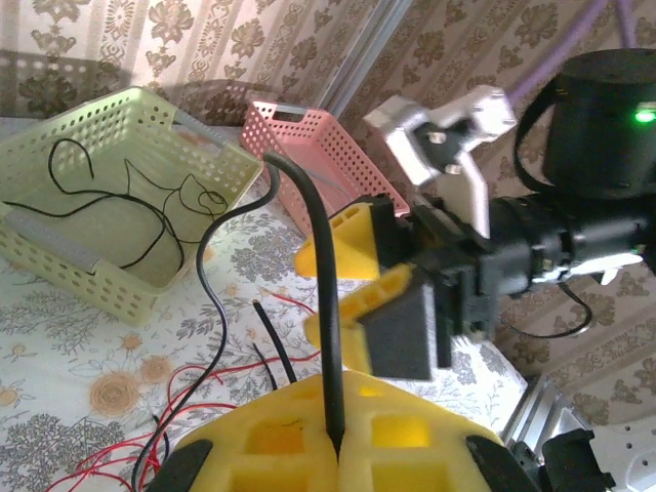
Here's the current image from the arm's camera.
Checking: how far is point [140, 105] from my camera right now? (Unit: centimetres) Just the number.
55.9

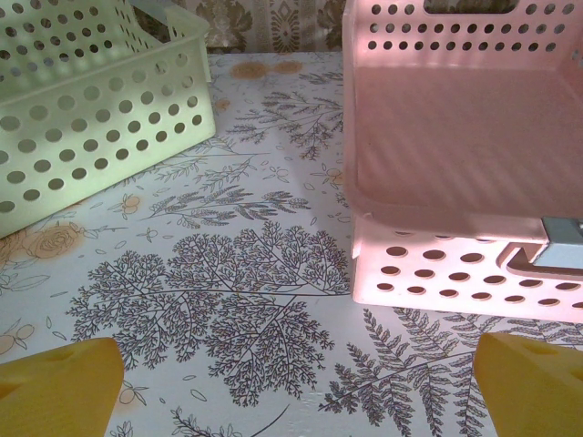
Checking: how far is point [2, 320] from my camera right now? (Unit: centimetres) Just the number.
19.0

